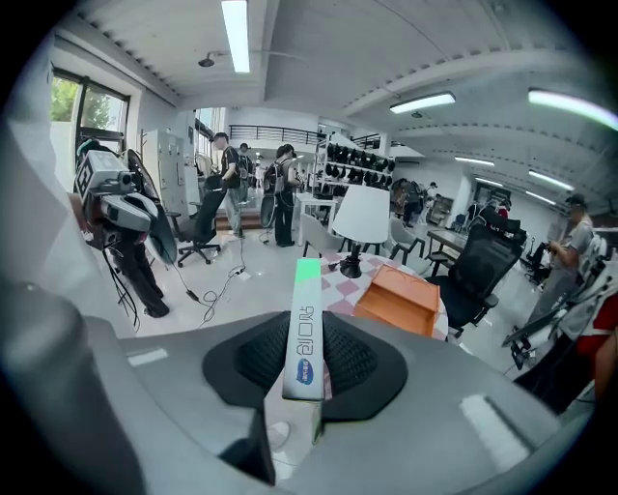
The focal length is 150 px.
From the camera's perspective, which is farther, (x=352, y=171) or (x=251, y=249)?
(x=352, y=171)

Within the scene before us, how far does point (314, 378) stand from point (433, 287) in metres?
0.595

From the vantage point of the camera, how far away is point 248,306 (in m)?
1.198

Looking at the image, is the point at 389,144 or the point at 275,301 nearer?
the point at 275,301

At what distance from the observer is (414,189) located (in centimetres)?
367.7

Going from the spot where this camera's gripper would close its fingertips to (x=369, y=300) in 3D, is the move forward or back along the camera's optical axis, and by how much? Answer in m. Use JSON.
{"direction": "forward", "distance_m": 0.361}

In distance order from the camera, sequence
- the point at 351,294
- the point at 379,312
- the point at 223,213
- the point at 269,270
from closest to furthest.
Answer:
the point at 379,312 → the point at 351,294 → the point at 269,270 → the point at 223,213

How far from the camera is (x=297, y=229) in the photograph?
2703mm

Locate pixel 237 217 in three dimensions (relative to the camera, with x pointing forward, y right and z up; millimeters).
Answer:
(2349, -1265, 446)

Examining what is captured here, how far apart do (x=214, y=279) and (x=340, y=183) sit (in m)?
2.967

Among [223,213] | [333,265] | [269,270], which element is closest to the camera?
[333,265]

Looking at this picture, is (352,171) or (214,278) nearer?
(214,278)

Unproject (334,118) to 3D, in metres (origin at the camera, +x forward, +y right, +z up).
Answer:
(2.898, 0.602, 3.043)

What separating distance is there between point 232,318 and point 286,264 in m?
0.958

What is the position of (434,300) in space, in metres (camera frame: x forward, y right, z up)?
(0.384, 0.419, -0.194)

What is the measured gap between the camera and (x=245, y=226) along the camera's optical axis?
279.8 cm

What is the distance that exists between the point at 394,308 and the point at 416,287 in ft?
0.375

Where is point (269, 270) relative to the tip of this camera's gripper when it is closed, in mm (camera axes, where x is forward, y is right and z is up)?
(1628, -486, -285)

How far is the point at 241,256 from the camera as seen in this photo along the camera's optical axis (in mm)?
1937

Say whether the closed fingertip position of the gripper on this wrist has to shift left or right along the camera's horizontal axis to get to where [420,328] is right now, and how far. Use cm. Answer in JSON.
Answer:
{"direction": "right", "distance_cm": 35.9}

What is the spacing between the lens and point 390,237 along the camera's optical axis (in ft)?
4.268

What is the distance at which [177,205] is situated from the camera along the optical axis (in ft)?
7.129

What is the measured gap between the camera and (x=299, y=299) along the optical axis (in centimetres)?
10.2

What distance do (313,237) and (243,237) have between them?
66.86 inches

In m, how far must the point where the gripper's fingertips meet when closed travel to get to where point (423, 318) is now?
0.509

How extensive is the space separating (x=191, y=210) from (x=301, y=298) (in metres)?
3.769

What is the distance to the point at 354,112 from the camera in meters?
2.594
